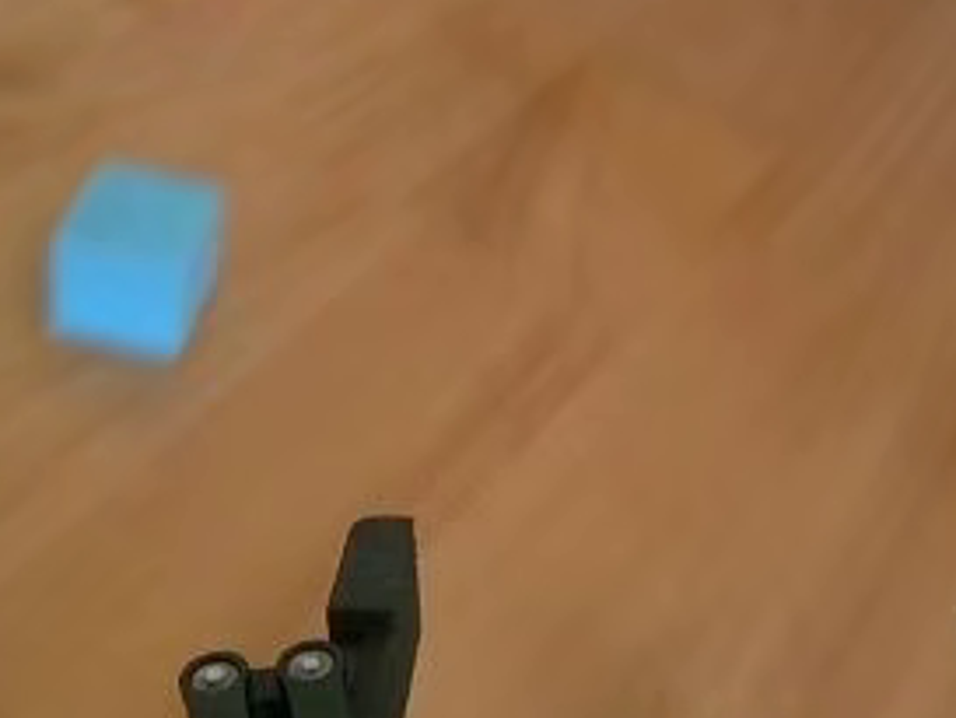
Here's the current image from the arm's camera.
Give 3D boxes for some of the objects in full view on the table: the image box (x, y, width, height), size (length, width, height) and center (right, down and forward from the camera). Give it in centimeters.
1. blue cube: [46, 161, 178, 200]; [3.4, 3.1, 3.4]; [-7.9, -2.2, 33.5] cm

